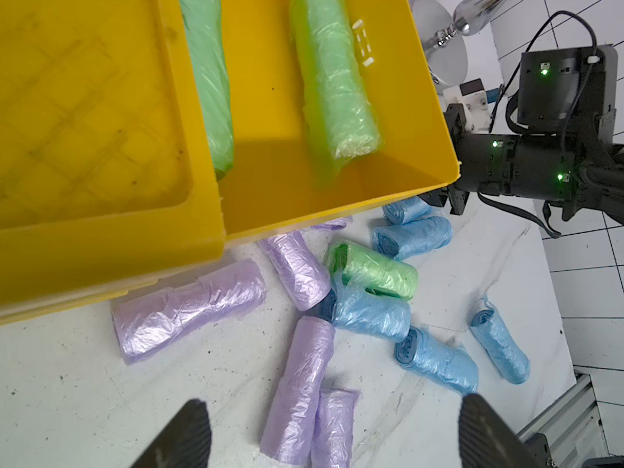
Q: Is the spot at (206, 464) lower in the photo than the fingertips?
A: Yes.
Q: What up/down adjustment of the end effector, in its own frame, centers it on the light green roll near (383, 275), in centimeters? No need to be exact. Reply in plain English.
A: For the arm to point straight at the light green roll near (383, 275), its up/down shift in gripper coordinates is 16cm down.
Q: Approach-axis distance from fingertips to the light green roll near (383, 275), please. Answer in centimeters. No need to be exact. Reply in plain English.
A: The gripper's remaining advance to be level with the light green roll near (383, 275) is 26cm.
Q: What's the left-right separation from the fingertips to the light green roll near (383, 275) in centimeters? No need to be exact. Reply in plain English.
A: With respect to the gripper tips, the lateral displacement of the light green roll near (383, 275) is 6cm right.
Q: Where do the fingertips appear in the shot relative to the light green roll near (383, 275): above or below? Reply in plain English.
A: In the shot, the fingertips are below the light green roll near (383, 275).
